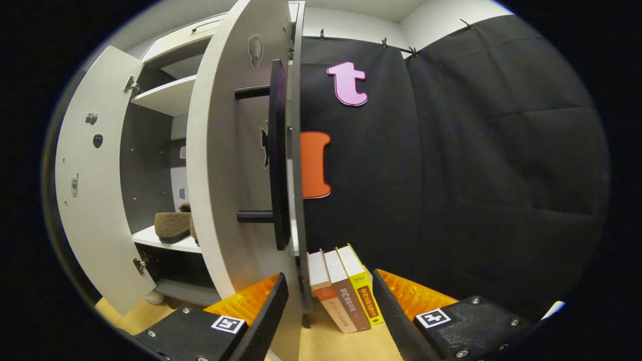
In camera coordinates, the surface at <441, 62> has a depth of 60 cm.
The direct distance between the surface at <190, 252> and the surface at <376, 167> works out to 85 cm.
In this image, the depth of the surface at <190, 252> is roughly 58 cm.
